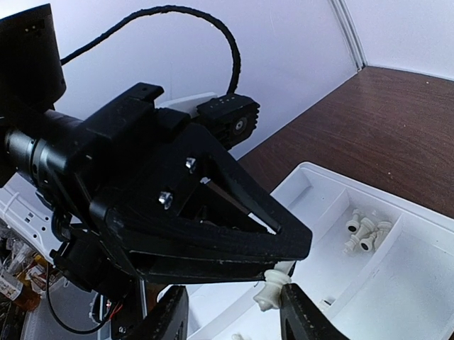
Query: how much to nudge the hand left or right for the white tray @ column 393, row 292
Answer in inches.
Result: Roughly 6.1 inches right for the white tray @ column 393, row 292.
Query: Camera-to-white tray @ column 393, row 292 range (inches)?
Result: I'd estimate 6.9 inches.
